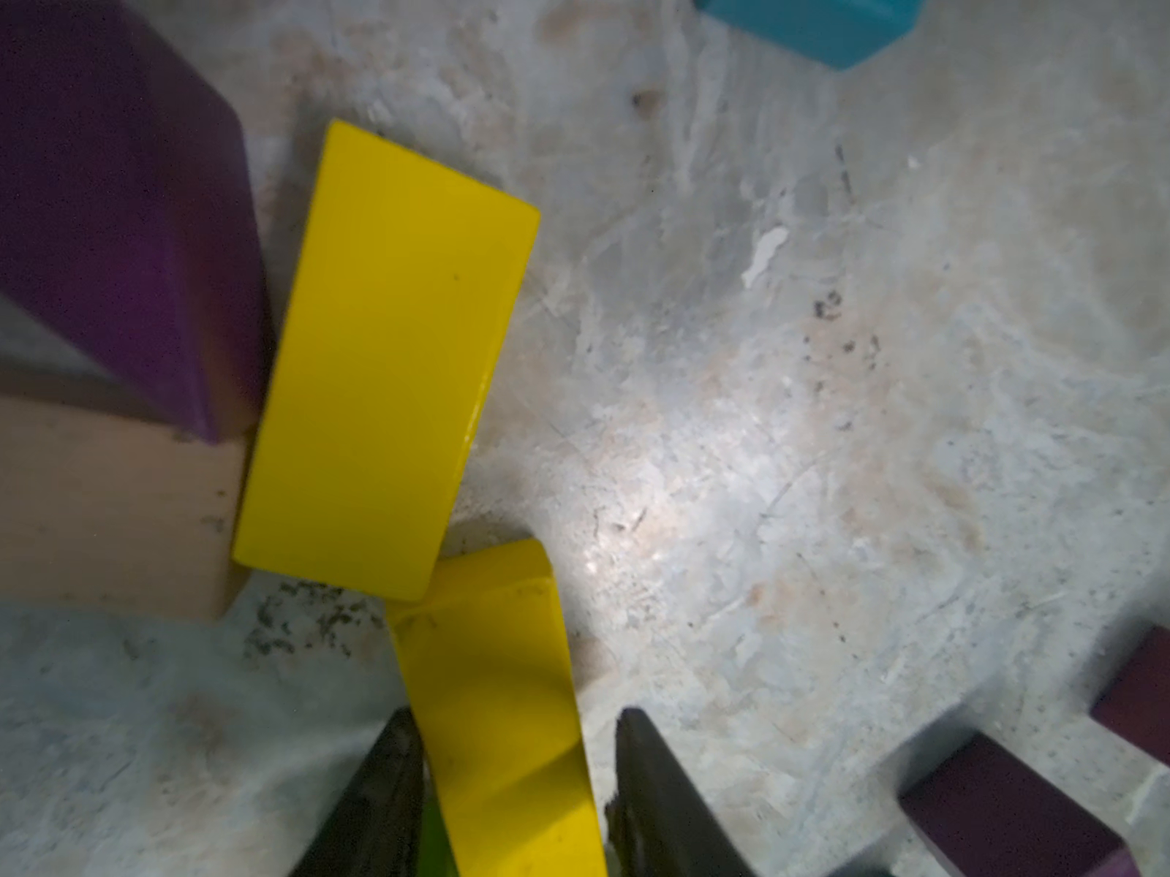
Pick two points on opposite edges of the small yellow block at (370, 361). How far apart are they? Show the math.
Physical span ≈ 2.9 cm
Endpoints: (281, 340), (487, 389)
Span in the image = sqrt((487 - 281)^2 + (389 - 340)^2) = 212 px
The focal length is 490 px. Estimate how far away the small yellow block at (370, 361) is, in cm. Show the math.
Depth = focal length * physical span / span in the image = 490 * 2.9 / 212 = 6.7 cm
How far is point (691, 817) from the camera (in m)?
0.07
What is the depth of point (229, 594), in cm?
8.0
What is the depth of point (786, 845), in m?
0.13
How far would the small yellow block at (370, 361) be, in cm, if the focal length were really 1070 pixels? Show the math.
Depth = focal length * physical span / span in the image = 1070 * 2.9 / 212 = 14.6 cm
